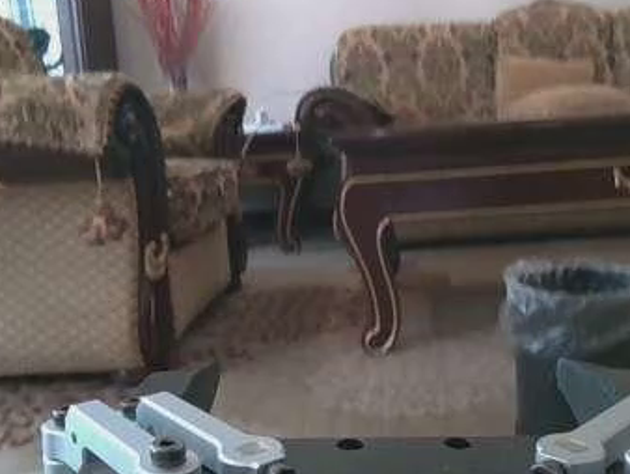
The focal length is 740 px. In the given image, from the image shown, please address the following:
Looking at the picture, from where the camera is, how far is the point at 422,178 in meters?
1.639

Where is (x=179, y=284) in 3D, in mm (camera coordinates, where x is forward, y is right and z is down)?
(1848, -333, 117)

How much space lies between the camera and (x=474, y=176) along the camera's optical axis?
5.340 feet

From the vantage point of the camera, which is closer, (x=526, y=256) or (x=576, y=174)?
(x=576, y=174)

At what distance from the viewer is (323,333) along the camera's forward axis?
6.306ft

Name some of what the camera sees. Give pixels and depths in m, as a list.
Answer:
- bin (578,331): 1.078 m

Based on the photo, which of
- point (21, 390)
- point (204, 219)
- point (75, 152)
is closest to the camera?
point (75, 152)

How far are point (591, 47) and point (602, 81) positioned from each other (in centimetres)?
16.8

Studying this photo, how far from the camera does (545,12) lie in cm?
337.7

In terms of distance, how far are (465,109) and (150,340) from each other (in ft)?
6.732

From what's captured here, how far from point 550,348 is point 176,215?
0.981 meters

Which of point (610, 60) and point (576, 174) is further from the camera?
point (610, 60)

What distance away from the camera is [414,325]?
1.927m

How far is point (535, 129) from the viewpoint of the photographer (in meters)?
1.520

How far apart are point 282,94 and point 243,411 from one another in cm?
257.3

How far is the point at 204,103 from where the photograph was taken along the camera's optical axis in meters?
2.347

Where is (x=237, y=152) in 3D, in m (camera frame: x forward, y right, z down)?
(2.526, -0.262, -0.291)

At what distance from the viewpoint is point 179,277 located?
185.0 cm
